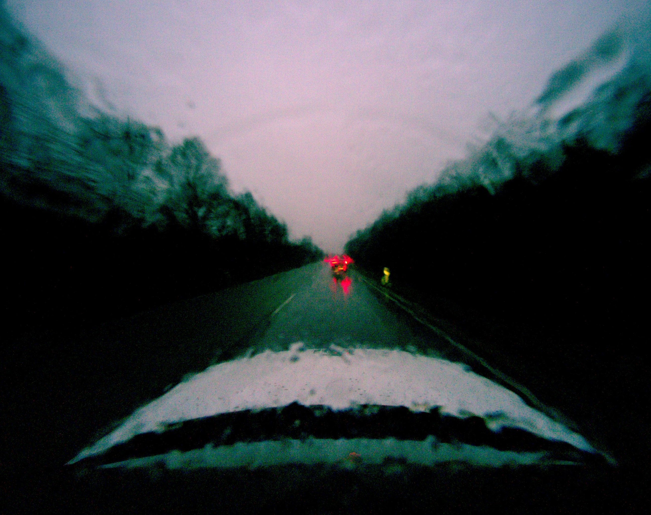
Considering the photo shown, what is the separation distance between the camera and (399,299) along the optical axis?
355 inches

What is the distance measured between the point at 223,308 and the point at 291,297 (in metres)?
2.60

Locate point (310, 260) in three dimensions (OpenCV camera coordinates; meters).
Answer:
(-5.32, 1.21, 64.85)

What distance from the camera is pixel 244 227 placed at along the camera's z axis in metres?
31.0

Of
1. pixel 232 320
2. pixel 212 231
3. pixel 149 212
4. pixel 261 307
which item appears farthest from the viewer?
pixel 212 231

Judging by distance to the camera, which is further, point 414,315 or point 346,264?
point 346,264

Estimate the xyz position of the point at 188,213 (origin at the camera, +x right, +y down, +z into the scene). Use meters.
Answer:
(-13.37, -3.99, 23.07)

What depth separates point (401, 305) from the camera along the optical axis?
298 inches

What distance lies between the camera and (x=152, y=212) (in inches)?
612

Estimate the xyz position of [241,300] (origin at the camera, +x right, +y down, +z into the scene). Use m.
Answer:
(-3.28, 1.62, 9.03)

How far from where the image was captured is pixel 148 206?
1468cm

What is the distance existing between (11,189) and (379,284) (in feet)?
51.7

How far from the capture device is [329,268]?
23.5 metres

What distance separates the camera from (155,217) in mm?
15407

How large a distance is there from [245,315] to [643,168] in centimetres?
1540

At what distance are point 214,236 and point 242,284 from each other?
30.6 ft

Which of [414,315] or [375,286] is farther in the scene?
[375,286]

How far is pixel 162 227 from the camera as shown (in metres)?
14.7

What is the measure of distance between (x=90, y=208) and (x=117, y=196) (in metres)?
7.58

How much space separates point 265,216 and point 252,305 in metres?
34.3

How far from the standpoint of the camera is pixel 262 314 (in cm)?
666

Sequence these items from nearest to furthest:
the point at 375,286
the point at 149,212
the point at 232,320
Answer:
1. the point at 232,320
2. the point at 375,286
3. the point at 149,212
